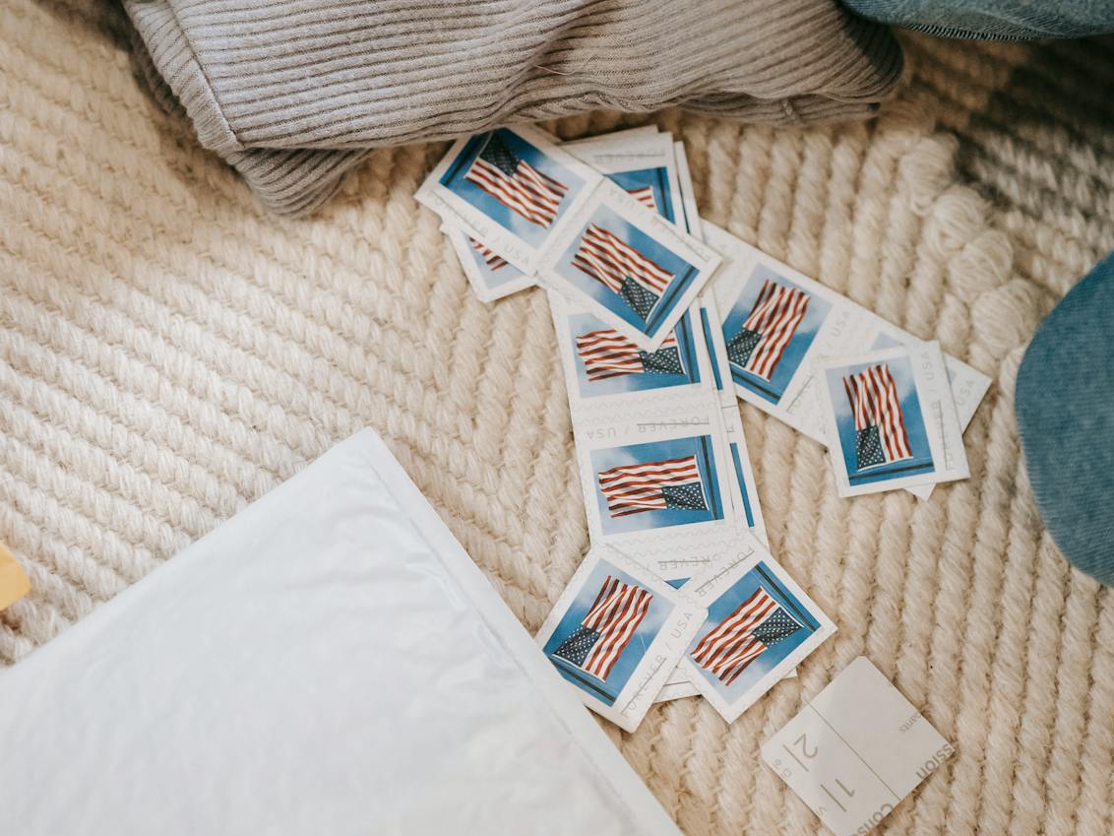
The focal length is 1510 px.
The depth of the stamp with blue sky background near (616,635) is 27 centimeters.
